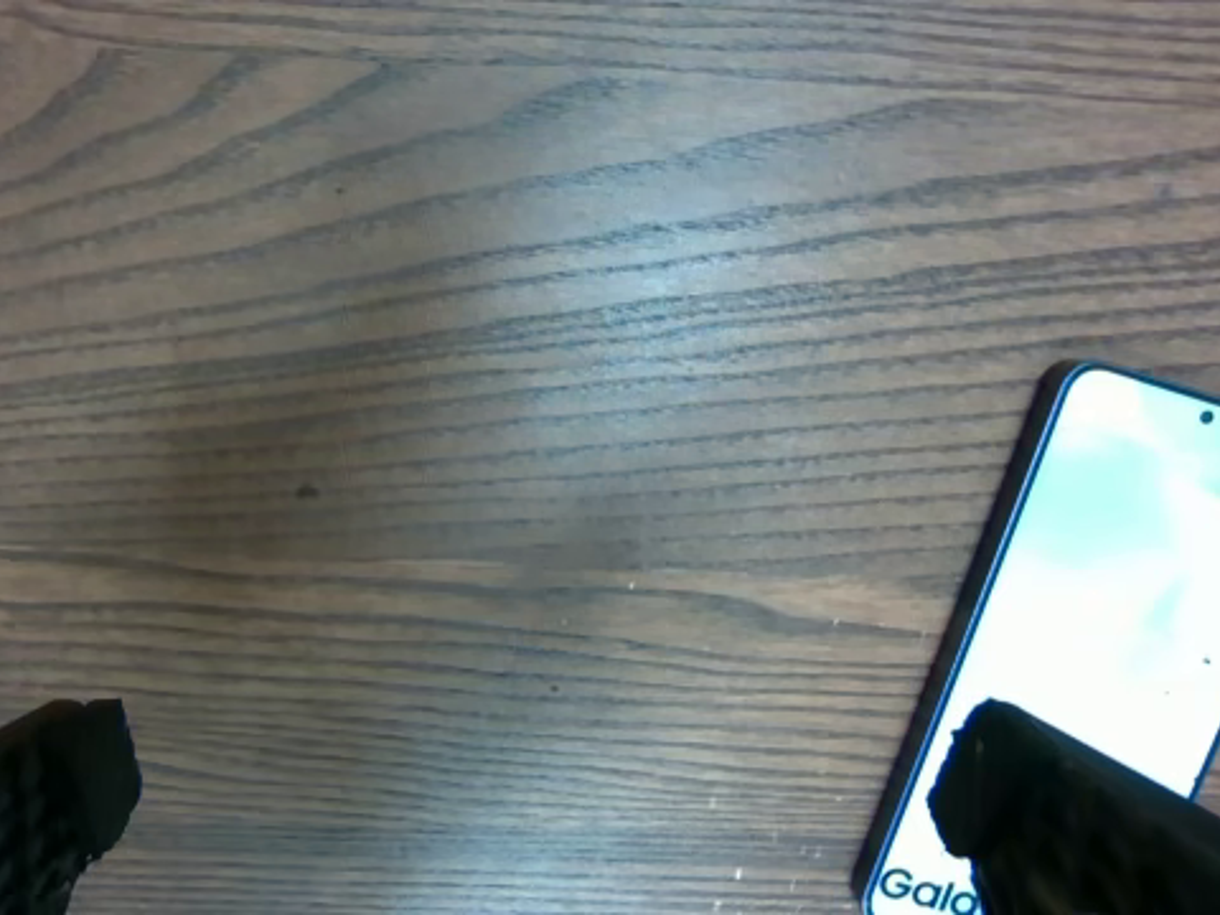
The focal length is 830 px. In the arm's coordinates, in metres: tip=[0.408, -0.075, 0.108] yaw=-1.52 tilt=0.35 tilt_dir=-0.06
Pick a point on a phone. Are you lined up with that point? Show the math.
Phone: at (1145, 542)
Spot straight below the gripper: (482, 542)
Offset right in the image ~ 0.166 m
Offset up in the image ~ 0.003 m
Image right, in the arm's axes = (cos(yaw), sin(yaw)) = (cos(-1.52), sin(-1.52)) = (0.051, -0.999)
Image up, in the arm's axes = (-sin(yaw), cos(yaw)) = (0.999, 0.051)
Move = offset right * image right + offset up * image up = 0.166 * (0.051, -0.999) + 0.003 * (0.999, 0.051) = (0.011, -0.166) m
Target = tip + move = (0.408, -0.075) + (0.011, -0.166) = (0.419, -0.241) m
Distance to move = sqrt(0.011**2 + (-0.166)**2) = 0.166 m
Lined up (within 0.02 m)? 0.166 >= 0.02, so no
